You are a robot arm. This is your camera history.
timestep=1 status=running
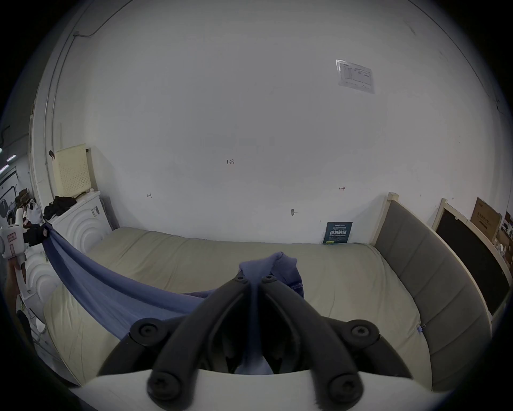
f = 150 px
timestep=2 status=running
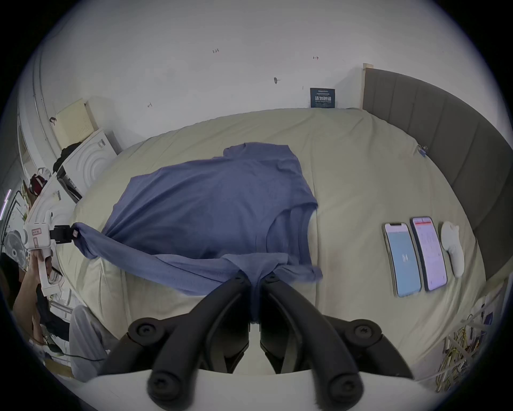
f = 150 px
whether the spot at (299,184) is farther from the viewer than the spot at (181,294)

Yes.

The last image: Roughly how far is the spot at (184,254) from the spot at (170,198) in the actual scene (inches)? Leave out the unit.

7.1

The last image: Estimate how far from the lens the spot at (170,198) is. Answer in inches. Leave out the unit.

14.6

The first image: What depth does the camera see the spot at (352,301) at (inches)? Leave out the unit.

18.2

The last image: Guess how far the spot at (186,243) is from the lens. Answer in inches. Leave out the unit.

11.1

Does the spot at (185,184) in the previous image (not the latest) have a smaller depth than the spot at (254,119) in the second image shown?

No.

